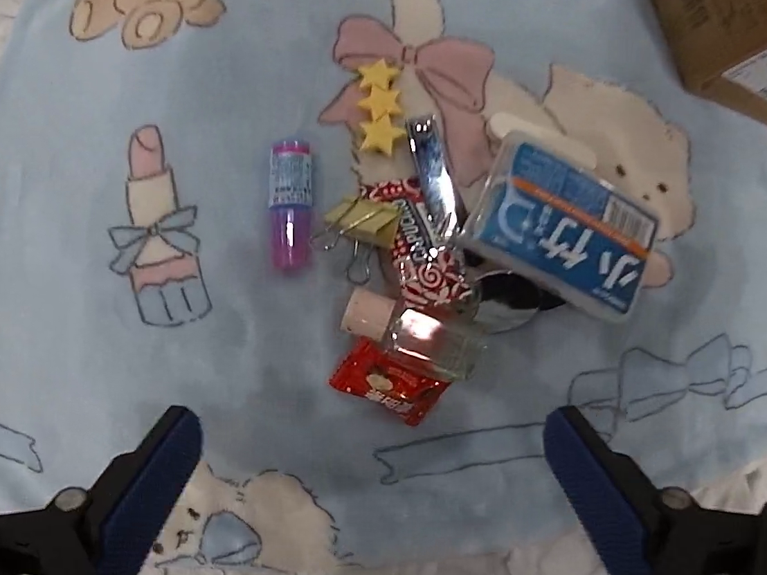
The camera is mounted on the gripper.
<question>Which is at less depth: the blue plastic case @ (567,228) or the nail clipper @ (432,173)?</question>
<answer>the blue plastic case</answer>
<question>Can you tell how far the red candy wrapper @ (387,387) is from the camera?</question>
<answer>around 0.157 m</answer>
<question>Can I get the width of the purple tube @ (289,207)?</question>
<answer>around 0.017 m</answer>
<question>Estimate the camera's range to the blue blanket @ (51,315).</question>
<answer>around 0.153 m</answer>
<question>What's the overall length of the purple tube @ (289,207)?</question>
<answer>around 0.054 m</answer>
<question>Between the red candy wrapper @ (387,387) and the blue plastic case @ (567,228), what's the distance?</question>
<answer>around 0.090 m</answer>
